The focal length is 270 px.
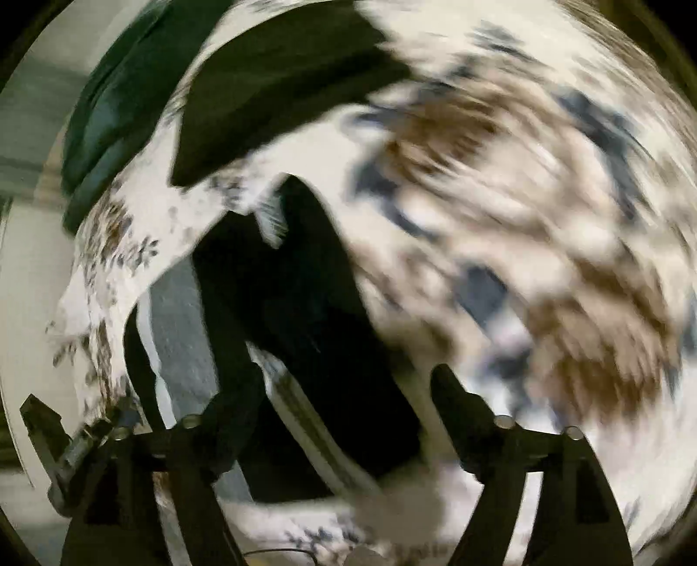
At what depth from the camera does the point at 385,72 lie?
0.184 m

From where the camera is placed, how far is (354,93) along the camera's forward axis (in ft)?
0.660

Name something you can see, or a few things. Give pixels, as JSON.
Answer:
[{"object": "garment", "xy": [322, 348]}, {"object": "bedspread", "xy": [544, 183]}]
